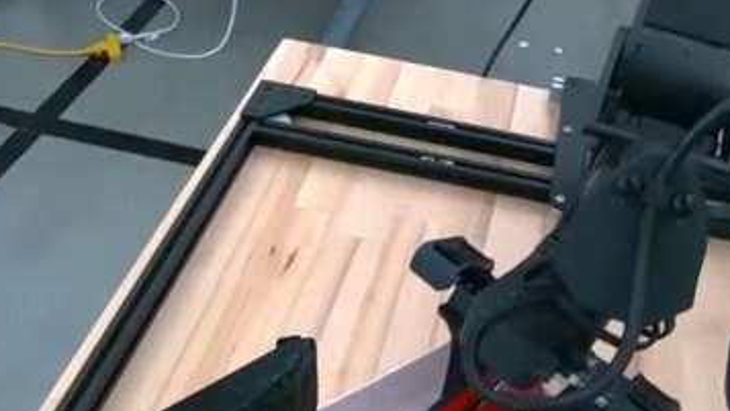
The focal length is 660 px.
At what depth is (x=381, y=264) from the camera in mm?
597

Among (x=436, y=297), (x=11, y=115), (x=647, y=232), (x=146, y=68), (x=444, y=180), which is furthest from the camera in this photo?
(x=146, y=68)

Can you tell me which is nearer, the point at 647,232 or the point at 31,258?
the point at 647,232

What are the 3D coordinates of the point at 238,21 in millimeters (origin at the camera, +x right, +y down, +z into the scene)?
(-427, -638, 2466)

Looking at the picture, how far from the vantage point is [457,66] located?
7.484ft

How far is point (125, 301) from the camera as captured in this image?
0.555 m

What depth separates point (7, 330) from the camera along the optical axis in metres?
1.558

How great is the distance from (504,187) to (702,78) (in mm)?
348

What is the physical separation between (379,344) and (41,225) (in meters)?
1.474

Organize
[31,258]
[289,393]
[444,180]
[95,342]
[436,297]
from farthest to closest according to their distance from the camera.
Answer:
[31,258], [444,180], [436,297], [95,342], [289,393]

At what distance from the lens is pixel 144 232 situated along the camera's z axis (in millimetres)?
1757

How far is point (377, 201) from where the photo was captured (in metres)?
0.651

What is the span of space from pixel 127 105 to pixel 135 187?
36.1 centimetres

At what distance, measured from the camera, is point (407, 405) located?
478 mm

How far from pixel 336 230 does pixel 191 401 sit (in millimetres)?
542

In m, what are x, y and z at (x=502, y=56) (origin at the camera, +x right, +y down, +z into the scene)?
(0.484, -0.520, 2.310)

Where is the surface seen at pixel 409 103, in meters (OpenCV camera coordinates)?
(0.053, -0.113, 0.753)

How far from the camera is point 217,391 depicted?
3.37 inches

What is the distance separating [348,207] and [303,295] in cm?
11.0

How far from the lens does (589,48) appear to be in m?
2.363

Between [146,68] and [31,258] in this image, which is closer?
[31,258]

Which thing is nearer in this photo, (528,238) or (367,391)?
(367,391)

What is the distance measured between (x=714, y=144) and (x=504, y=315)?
0.444 ft
